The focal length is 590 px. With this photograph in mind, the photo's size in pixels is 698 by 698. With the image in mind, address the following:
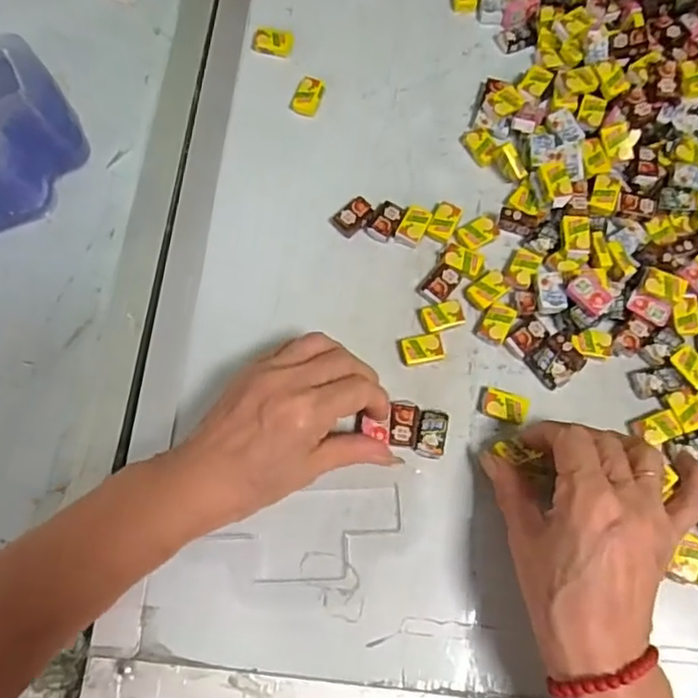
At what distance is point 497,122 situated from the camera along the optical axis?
16.40 inches

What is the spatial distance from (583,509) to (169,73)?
15.98 inches

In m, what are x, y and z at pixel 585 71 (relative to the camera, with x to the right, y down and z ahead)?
(0.164, -0.192, 0.411)

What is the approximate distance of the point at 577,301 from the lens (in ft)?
1.198

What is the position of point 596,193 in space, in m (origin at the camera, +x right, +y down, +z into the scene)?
(0.164, -0.104, 0.394)

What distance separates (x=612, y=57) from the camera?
42.1 centimetres

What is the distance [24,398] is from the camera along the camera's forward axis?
36.9 centimetres

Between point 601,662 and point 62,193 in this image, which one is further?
point 62,193

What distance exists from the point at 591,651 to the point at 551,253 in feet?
0.774

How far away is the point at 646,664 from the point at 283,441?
0.192m

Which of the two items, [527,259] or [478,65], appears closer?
[527,259]

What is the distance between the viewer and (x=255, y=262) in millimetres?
394

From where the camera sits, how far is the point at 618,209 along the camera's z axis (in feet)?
1.286

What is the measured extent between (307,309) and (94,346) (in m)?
0.138

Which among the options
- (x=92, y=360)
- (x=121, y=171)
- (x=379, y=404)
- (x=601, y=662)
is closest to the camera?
(x=601, y=662)

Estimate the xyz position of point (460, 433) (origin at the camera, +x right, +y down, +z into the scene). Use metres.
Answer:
(0.068, 0.051, 0.361)

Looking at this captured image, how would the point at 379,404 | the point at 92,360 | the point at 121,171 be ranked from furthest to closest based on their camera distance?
1. the point at 121,171
2. the point at 92,360
3. the point at 379,404

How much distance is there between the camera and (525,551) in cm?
29.6

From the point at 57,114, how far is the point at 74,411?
0.612ft

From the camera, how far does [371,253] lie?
0.397 metres

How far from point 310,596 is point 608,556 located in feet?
0.524

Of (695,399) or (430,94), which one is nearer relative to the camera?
(695,399)

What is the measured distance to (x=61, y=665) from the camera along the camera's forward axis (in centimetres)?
31.9
